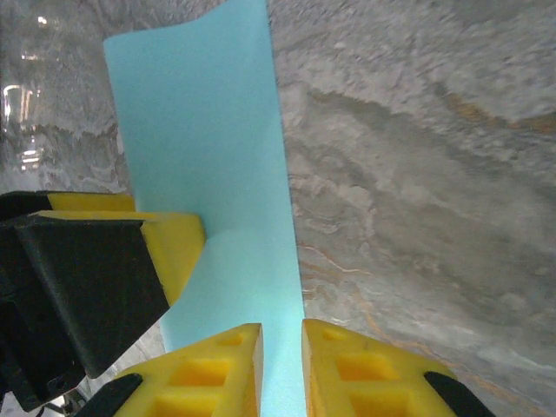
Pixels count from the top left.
- Between the surface at x=195, y=114 and the surface at x=330, y=367, which is nearer the lens? Format: JSON
- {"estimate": "surface at x=330, y=367"}
- Between the surface at x=85, y=339 and the surface at x=195, y=179, which is nearer the lens? Format: JSON
- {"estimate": "surface at x=85, y=339"}
- Between the surface at x=169, y=157 and the surface at x=539, y=48, which is nearer the lens? Format: JSON
- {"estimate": "surface at x=539, y=48"}
- Give the depth of the surface at x=128, y=346 relative to the camera. Measure in mm. Format: JSON
- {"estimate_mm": 124}
